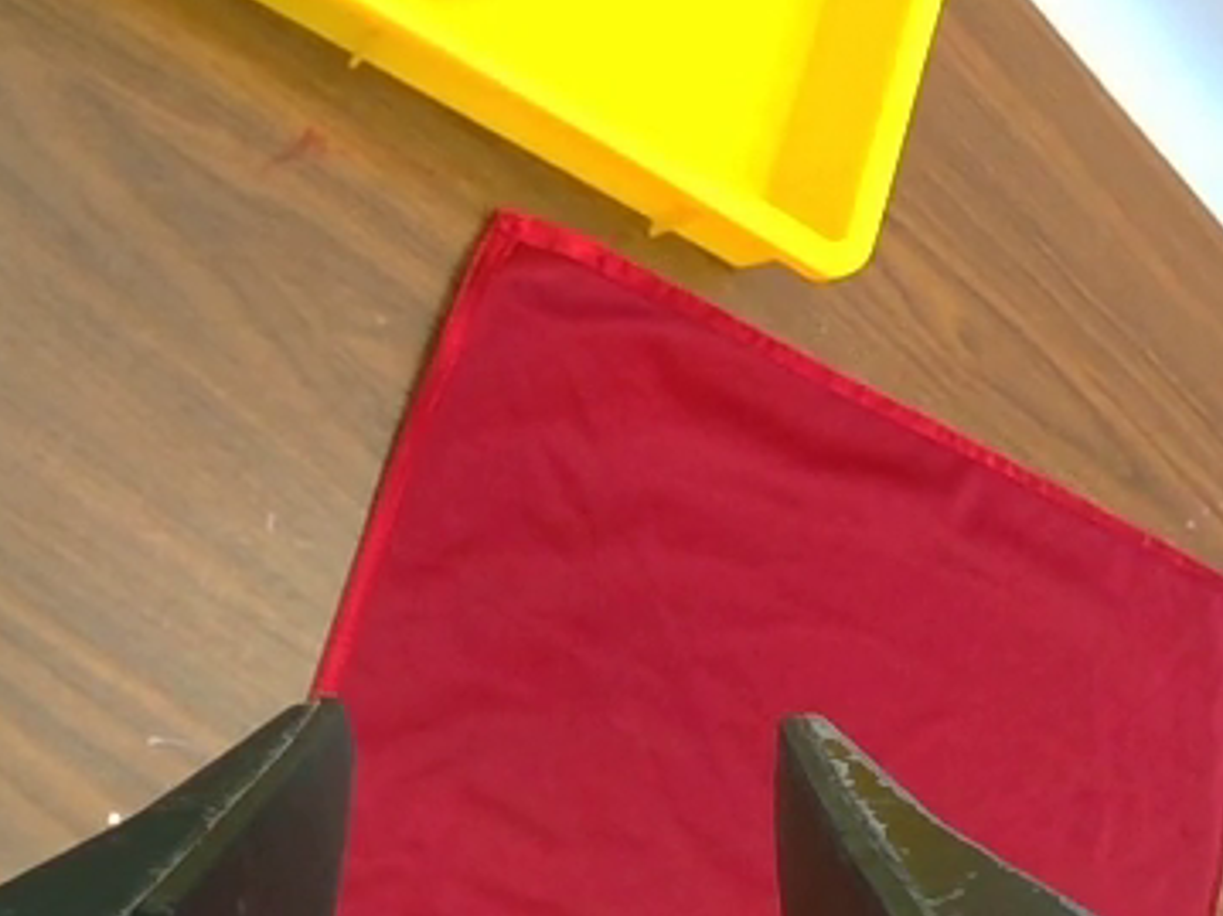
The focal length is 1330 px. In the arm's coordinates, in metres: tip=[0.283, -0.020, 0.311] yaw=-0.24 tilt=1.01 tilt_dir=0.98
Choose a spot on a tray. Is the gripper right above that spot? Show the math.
Tray: pixel (696, 28)
Spot straight below the gripper: (125, 664)
Offset right in the picture ~ 0.203 m
Offset up in the picture ~ 0.247 m
Picture right, in the arm's axes = (cos(yaw), sin(yaw)) = (cos(-0.24), sin(-0.24)) = (0.971, -0.238)
Picture up, in the arm's axes = (-sin(yaw), cos(yaw)) = (0.238, 0.971)
Move = offset right * picture right + offset up * picture up = 0.203 * (0.971, -0.238) + 0.247 * (0.238, 0.971) = (0.256, 0.192) m
Target = tip + move = (0.283, -0.020) + (0.256, 0.192) = (0.539, 0.172) m
Distance to move = sqrt(0.256**2 + 0.192**2) = 0.320 m
Lined up (within 0.02 m)? 0.320 >= 0.02, so no
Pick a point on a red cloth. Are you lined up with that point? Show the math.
Red cloth: pixel (659, 539)
Spot straight below the gripper: (125, 664)
Offset right in the picture ~ 0.191 m
Offset up in the picture ~ 0.046 m
Picture right, in the arm's axes = (cos(yaw), sin(yaw)) = (cos(-0.24), sin(-0.24)) = (0.971, -0.238)
Picture up, in the arm's axes = (-sin(yaw), cos(yaw)) = (0.238, 0.971)
Move = offset right * picture right + offset up * picture up = 0.191 * (0.971, -0.238) + 0.046 * (0.238, 0.971) = (0.196, -0.001) m
Target = tip + move = (0.283, -0.020) + (0.196, -0.001) = (0.479, -0.021) m
Distance to move = sqrt(0.196**2 + (-0.001)**2) = 0.196 m
Lined up (within 0.02 m)? 0.196 >= 0.02, so no
